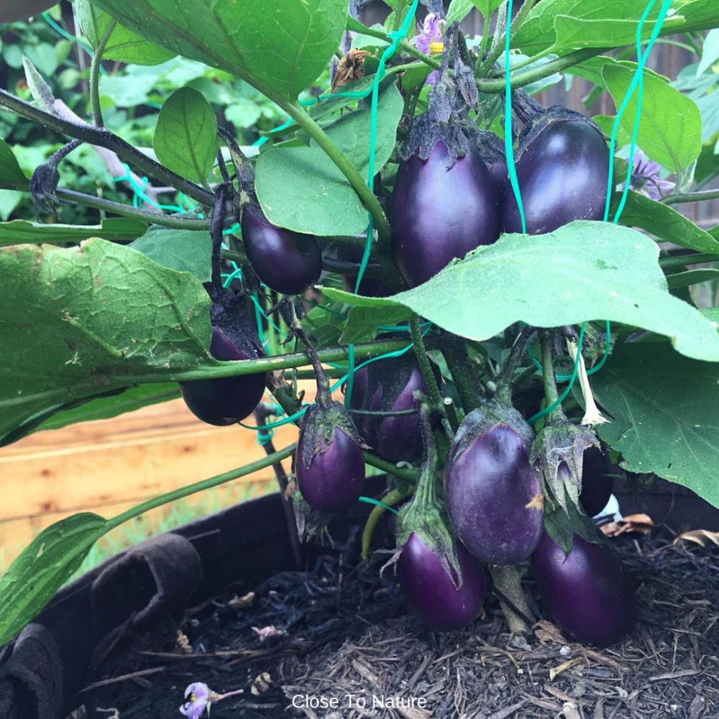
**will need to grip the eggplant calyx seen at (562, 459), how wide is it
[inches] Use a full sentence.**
The real width of the eggplant calyx seen at (562, 459) is roughly 1.5 inches.

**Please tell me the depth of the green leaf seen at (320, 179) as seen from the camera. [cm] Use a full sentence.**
Along the camera's viewing axis, the green leaf seen at (320, 179) is 57.9 centimetres out.

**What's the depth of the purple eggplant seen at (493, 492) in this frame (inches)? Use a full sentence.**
The camera sees the purple eggplant seen at (493, 492) at a depth of 21.7 inches.

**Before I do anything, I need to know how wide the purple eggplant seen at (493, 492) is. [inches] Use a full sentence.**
The physical width of the purple eggplant seen at (493, 492) comes out to 2.0 inches.

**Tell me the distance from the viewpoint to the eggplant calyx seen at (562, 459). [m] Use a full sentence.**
Relative to the camera, the eggplant calyx seen at (562, 459) sits at a depth of 0.547 metres.

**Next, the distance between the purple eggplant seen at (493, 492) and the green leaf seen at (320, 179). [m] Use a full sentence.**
The real-world distance between the purple eggplant seen at (493, 492) and the green leaf seen at (320, 179) is approximately 0.201 metres.

